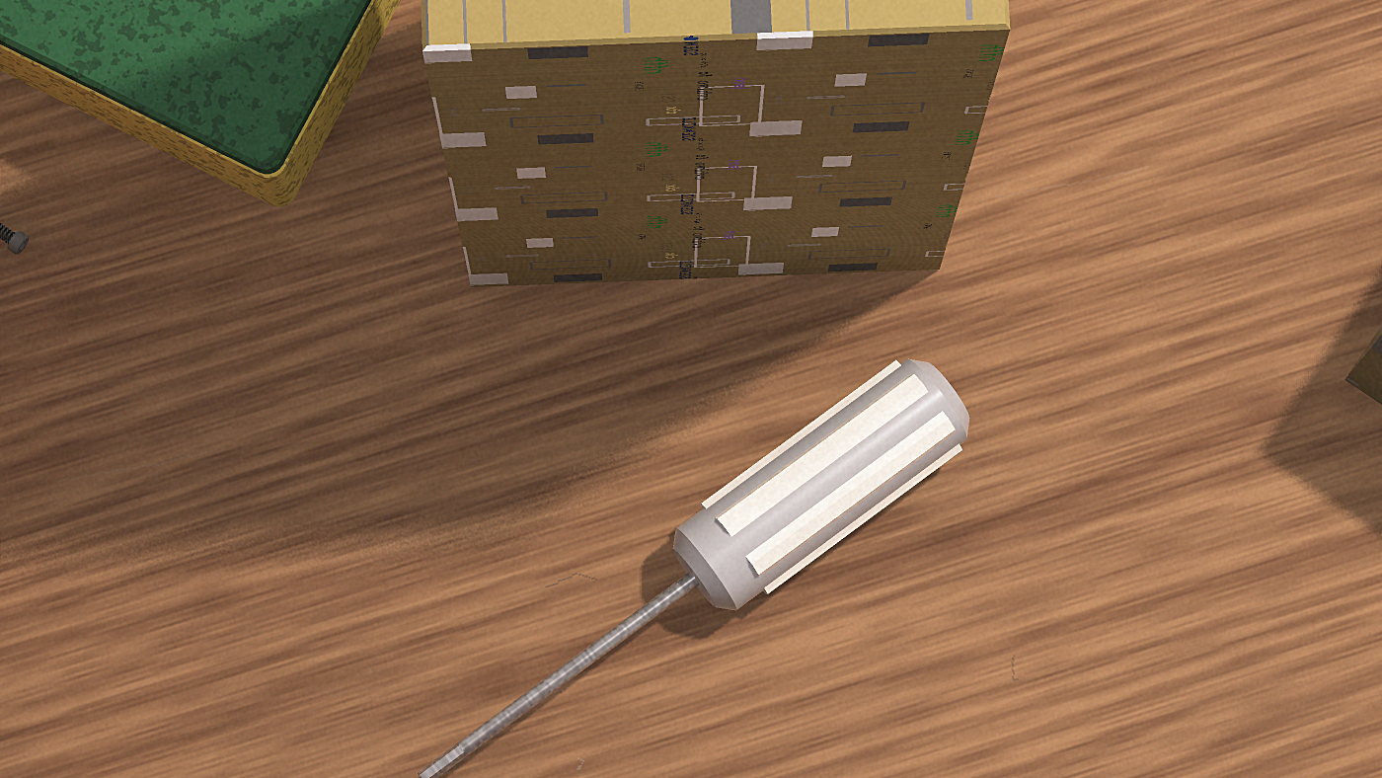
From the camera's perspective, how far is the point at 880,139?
0.764 meters

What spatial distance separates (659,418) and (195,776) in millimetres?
120

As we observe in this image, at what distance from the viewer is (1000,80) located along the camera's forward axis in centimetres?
88.1

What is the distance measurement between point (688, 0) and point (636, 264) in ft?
0.542

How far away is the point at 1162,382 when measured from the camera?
0.869 m

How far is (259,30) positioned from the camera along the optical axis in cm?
84.6

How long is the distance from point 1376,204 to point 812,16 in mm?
220

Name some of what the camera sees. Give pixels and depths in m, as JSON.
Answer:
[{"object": "screwdriver", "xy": [786, 509], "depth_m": 0.841}]

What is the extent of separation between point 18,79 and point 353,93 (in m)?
0.070

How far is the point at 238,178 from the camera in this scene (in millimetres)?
862

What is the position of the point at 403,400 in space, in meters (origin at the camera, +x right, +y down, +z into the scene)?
(-0.060, 0.002, 0.867)

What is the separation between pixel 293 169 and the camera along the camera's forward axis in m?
0.858

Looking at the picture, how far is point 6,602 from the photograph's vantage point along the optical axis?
2.815 ft

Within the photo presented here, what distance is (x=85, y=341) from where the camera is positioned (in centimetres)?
86.9

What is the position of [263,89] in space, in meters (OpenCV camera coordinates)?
(-0.086, -0.060, 0.843)
